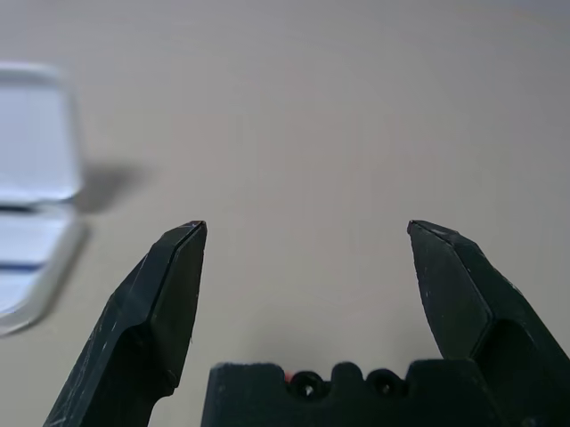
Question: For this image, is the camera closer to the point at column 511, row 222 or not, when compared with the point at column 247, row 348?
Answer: Nope.

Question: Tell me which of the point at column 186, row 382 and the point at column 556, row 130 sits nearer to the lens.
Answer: The point at column 186, row 382.

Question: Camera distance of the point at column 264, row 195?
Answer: About 28.2 centimeters.

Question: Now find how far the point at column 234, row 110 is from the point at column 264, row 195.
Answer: About 13.9 centimeters.

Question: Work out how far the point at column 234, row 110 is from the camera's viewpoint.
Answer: About 37.5 centimeters.

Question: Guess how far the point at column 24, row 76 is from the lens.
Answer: About 22.1 centimeters.

